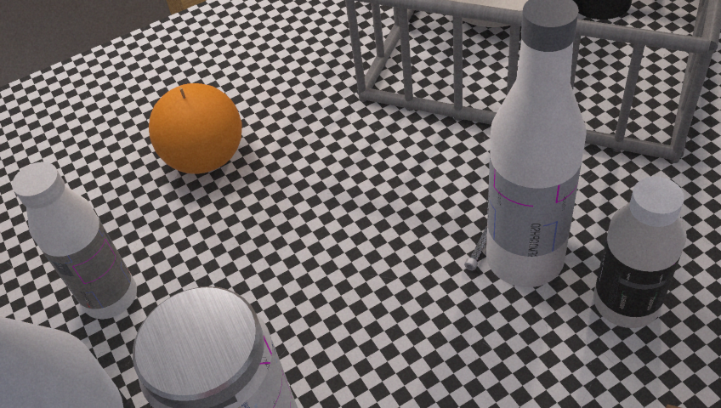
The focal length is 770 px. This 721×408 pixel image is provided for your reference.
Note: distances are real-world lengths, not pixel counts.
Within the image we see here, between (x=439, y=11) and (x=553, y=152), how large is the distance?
0.195 m

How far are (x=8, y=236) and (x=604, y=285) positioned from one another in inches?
19.48

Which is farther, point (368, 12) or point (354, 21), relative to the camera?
point (368, 12)

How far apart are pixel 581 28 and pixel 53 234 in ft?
1.338

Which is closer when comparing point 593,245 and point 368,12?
point 593,245

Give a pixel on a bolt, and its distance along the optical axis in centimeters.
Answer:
(477, 252), 60.1 centimeters

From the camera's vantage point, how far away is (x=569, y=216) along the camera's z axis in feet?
1.759

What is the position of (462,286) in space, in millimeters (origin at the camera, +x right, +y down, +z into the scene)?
(78, 63, 591)

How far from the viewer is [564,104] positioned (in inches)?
18.19

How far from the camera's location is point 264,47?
0.802 meters

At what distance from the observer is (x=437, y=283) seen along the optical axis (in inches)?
23.42

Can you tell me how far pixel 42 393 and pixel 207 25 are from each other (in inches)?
22.66

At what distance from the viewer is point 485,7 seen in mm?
604

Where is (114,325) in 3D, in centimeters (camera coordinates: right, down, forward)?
(-19.1, 9.4, 60.1)

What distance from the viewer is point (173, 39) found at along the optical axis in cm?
82.6

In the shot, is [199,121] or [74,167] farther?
[74,167]

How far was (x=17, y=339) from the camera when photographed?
32.7 cm

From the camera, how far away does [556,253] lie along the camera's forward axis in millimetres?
560

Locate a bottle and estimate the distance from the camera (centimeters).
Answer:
(536, 152), 47.5 centimeters
